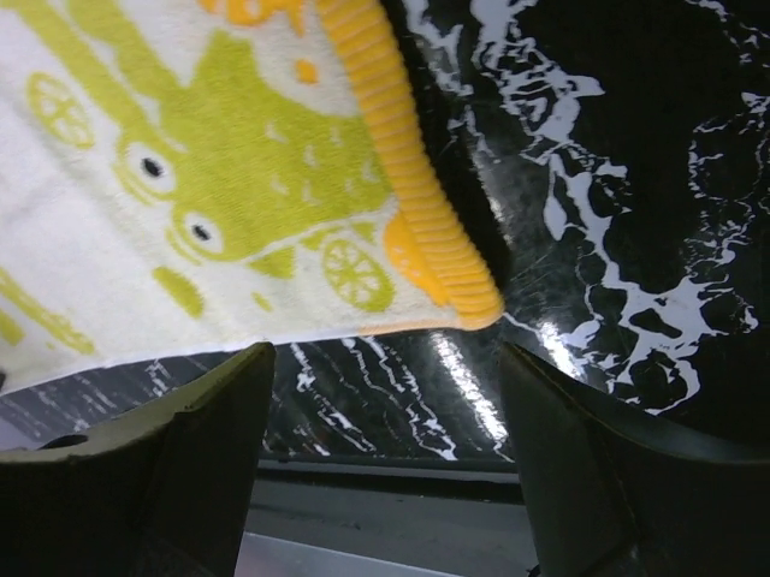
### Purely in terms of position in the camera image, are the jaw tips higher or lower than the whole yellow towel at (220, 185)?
In the camera image, the jaw tips appear lower than the whole yellow towel at (220, 185).

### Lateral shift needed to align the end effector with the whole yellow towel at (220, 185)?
0.070 m left, approximately.

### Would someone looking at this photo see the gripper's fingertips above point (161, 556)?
Yes.

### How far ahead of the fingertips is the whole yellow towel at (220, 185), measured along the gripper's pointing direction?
0.082 m from the fingertips.

